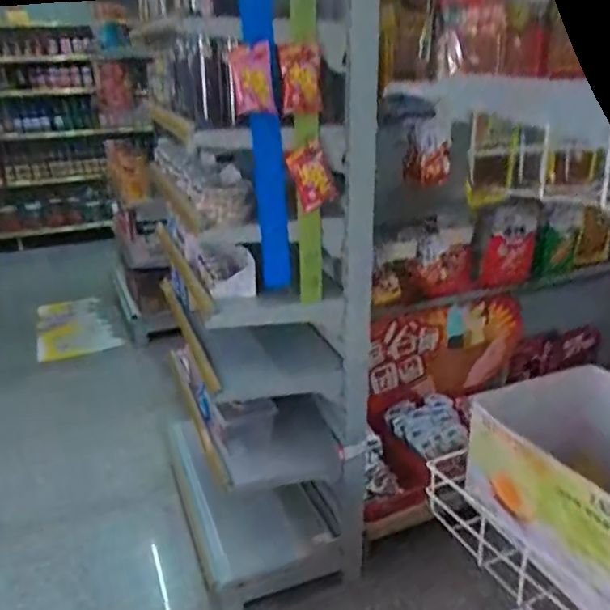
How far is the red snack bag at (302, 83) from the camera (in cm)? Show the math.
Endpoints: (298, 42), (302, 114)
True span ≈ 13.6 cm
Span in pixels = √((302 − 298)² + (114 − 42)²) = 72 px
Focal length ≈ 590 px
Distance = focal length × true span ÷ span in pixels = 590 × 13.6 ÷ 72 = 111.4 cm
